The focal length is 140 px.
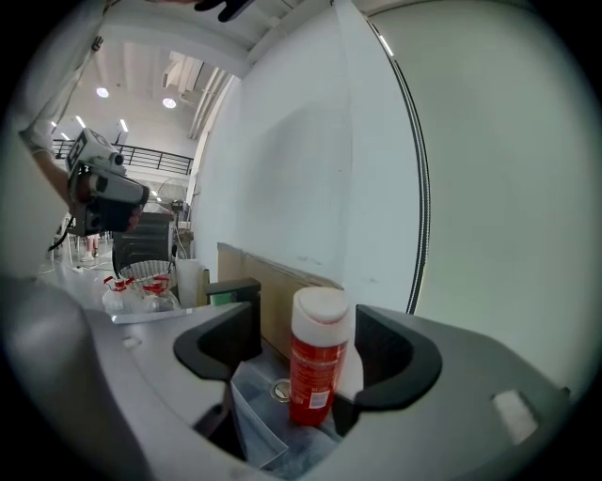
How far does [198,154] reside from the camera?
4200 mm

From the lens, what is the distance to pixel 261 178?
432 millimetres

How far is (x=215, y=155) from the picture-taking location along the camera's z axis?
106.4 centimetres

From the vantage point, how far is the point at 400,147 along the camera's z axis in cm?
15.0

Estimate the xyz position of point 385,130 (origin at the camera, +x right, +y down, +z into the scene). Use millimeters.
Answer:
(122, -160, 162)

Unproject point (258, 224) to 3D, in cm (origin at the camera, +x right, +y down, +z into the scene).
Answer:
(-13.5, -4.1, 42.4)

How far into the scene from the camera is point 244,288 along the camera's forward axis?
231 millimetres

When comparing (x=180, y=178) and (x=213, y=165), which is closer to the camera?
(x=213, y=165)

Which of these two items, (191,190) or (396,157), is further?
(191,190)

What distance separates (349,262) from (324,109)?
1.192 ft

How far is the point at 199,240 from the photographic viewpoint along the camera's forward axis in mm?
1189

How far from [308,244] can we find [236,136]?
2.778 feet

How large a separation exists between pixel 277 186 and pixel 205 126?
655.5 cm

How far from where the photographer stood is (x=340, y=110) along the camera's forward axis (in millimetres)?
245

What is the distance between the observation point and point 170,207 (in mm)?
1516

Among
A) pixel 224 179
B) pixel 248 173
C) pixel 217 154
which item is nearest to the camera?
pixel 248 173

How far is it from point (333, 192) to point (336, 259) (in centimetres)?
12.3
